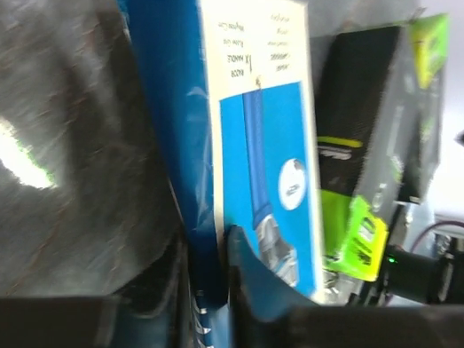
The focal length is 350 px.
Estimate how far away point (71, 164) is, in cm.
13.6
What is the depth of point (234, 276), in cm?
9.0
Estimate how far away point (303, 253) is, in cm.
19.7
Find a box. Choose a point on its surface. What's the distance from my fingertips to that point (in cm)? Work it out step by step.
Where the fingertips would meet: at (209, 232), depth ≈ 14.9 cm
Box: at (366, 96), depth ≈ 25.0 cm
Forward = object depth − fingertip depth = 25.0 − 14.9 = 10.1 cm
Right of the fingertips ≈ 11.2 cm
Down from the fingertips ≈ -8.5 cm
Distance = √(forward² + right² + down²) = √(10.1² + 11.2² + (-8.5)²) = 17.3 cm
